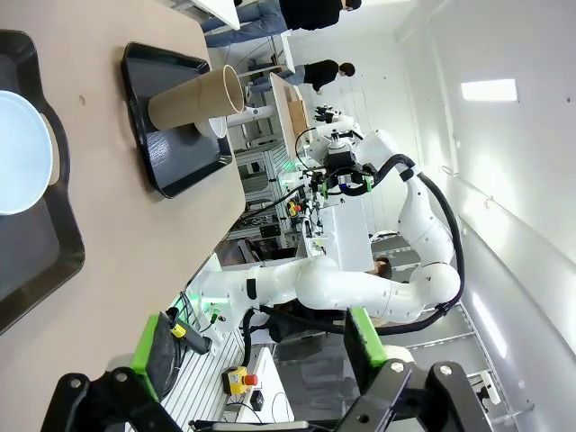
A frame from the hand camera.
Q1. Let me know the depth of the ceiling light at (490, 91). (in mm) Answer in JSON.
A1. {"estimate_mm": 2441}

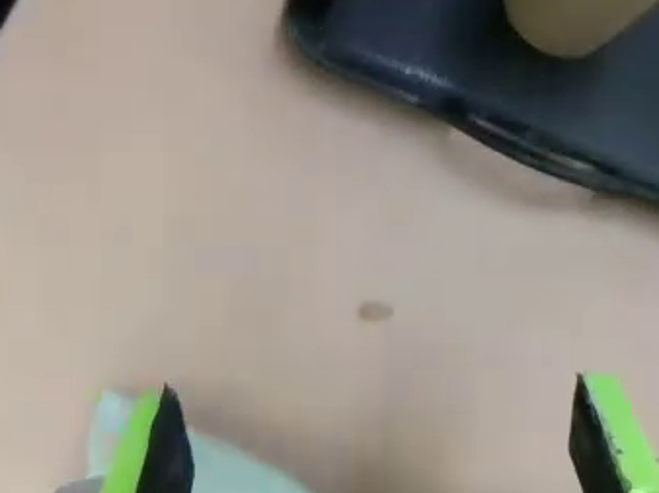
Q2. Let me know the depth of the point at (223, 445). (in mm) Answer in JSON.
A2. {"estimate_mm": 311}

